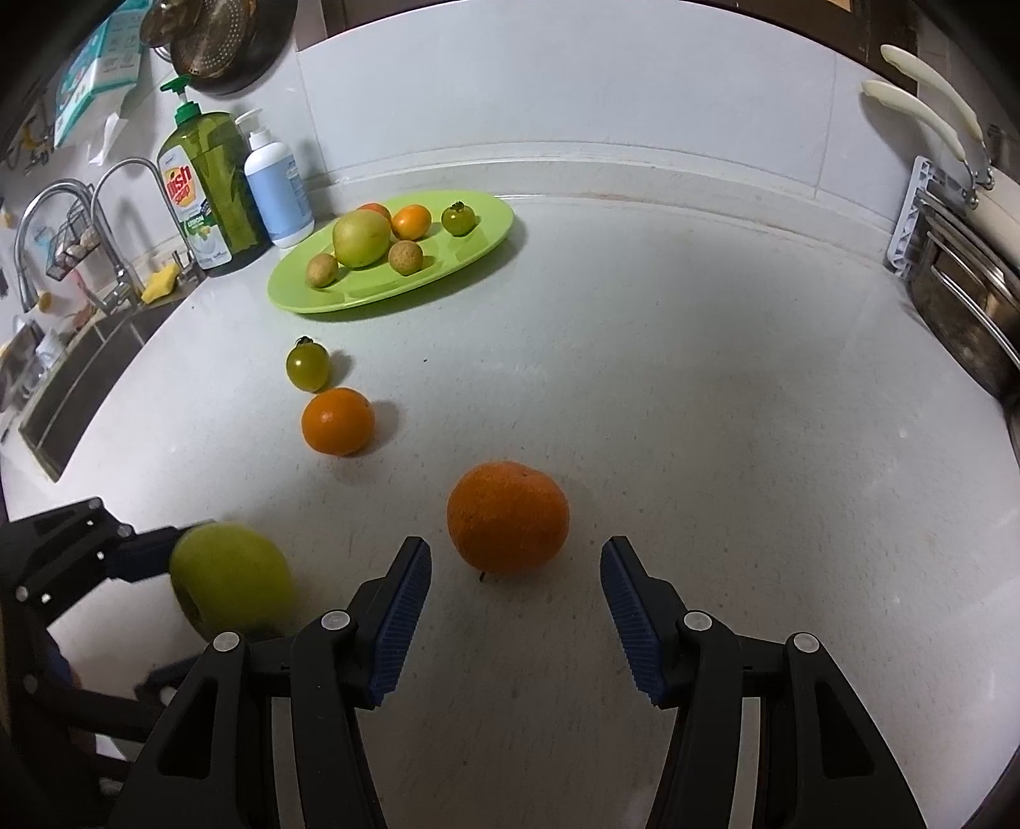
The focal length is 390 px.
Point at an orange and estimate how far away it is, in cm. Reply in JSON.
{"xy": [508, 513], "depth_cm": 11.3}
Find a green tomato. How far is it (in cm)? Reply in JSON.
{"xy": [306, 361], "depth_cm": 19.1}
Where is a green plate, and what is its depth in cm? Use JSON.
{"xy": [462, 251], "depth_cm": 26.7}
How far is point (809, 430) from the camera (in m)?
0.163
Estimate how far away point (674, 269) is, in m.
0.258
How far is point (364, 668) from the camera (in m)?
0.067
